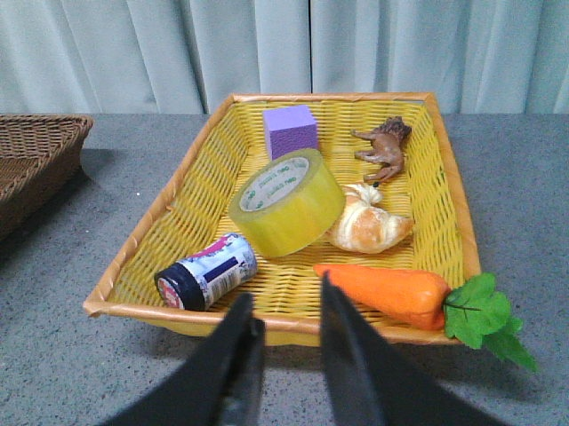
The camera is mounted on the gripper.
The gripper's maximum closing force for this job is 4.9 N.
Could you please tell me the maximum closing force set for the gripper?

The maximum closing force is set to 4.9 N.

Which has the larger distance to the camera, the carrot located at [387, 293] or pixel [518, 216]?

Pixel [518, 216].

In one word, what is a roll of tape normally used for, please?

Sticking

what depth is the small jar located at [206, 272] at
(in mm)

Approx. 369 mm.

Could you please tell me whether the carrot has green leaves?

Yes, the carrot has green leaves at one end.

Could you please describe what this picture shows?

A yellow tray on a speckled grey surface holds several items, including a purple block, a roll of tape, a can, a croissant, a carrot and a small brown toy, with dark gripper fingers blurred in the foreground.

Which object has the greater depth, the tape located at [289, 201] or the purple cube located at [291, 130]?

The purple cube.

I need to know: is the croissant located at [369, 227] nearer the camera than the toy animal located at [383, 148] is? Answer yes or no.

Yes.

